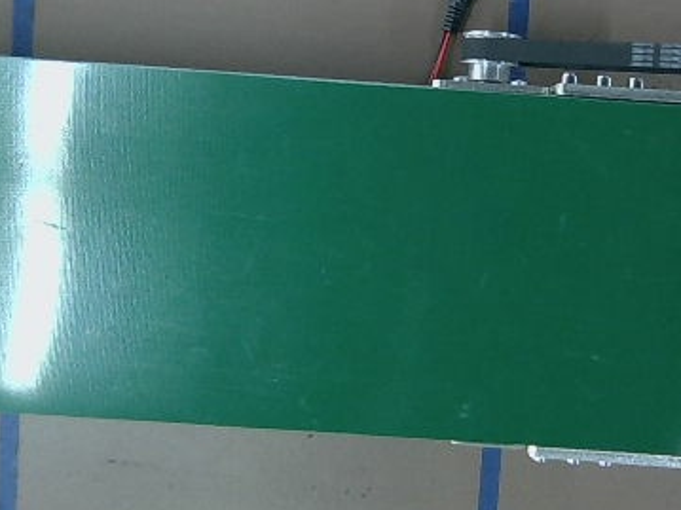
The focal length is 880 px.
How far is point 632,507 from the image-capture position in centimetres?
44.5

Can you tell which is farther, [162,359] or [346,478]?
[346,478]

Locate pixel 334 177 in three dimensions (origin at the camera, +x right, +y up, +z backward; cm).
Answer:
(-0.2, 3.3, -37.2)

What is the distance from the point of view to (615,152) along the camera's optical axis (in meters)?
0.358

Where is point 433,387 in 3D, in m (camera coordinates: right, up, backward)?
(0.040, -0.057, -0.378)

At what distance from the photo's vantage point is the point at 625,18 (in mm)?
417

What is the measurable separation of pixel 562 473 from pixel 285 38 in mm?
261

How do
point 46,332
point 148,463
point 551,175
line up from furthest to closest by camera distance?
1. point 148,463
2. point 46,332
3. point 551,175

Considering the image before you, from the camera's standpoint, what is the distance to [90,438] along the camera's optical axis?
18.49 inches

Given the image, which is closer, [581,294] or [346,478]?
[581,294]

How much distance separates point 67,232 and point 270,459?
0.518ft

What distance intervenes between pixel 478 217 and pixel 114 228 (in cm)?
15.4

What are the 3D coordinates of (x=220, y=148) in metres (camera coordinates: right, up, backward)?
(-0.050, 0.045, -0.376)

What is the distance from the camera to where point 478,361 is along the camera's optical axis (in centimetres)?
37.5

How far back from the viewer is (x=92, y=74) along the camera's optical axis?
0.378 m

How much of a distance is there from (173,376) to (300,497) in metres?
0.115

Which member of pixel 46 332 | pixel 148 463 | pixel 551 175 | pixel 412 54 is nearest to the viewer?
pixel 551 175

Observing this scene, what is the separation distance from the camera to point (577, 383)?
1.218 ft

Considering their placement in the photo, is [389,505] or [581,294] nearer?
[581,294]

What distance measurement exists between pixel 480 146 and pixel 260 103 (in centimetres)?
9.4

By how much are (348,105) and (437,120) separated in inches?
1.49

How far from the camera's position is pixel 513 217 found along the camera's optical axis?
36.6 centimetres

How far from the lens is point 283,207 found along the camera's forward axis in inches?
14.82
